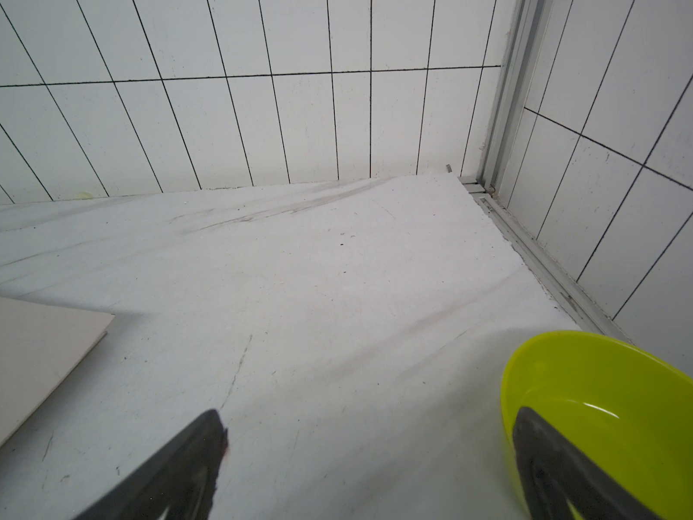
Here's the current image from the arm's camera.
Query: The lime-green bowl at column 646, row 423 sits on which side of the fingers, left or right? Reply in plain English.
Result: It's right for the lime-green bowl.
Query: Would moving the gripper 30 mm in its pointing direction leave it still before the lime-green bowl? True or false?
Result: True
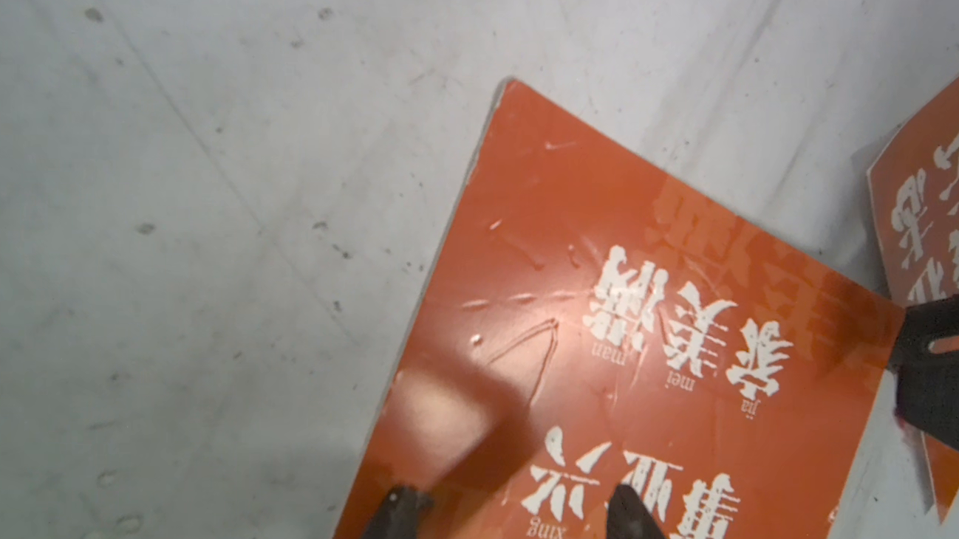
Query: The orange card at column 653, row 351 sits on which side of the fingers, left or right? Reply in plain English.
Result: It's right for the orange card at column 653, row 351.
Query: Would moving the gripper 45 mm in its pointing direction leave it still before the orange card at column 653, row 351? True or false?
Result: False
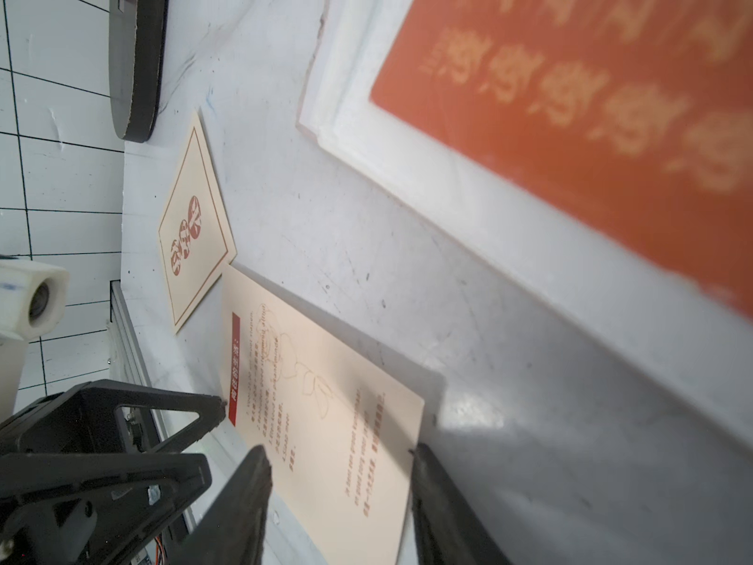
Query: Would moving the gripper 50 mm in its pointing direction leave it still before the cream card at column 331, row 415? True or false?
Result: False
